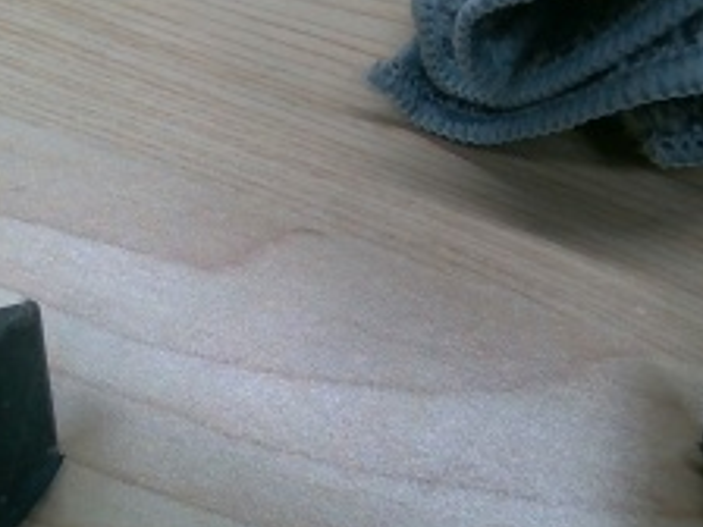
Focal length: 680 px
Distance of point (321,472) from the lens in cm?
9.4 cm.
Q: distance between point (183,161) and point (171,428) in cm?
4.7 cm.
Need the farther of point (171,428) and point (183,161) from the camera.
Point (183,161).
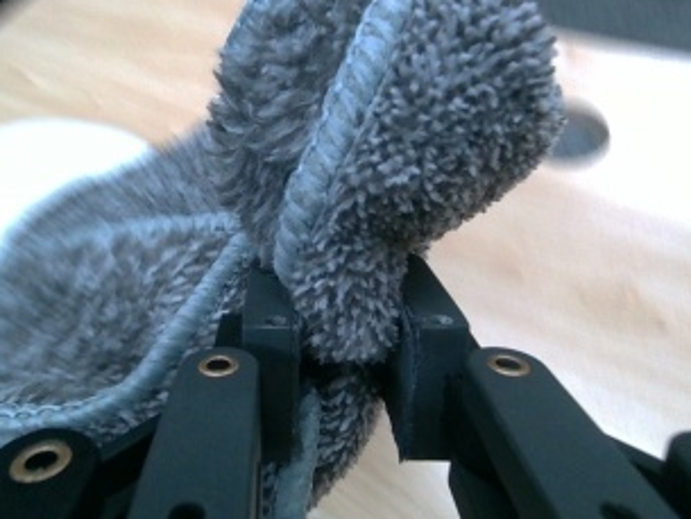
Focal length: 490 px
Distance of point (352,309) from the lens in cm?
8.1 cm.
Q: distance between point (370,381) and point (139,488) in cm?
4.9 cm.
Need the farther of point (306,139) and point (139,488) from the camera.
Point (306,139).
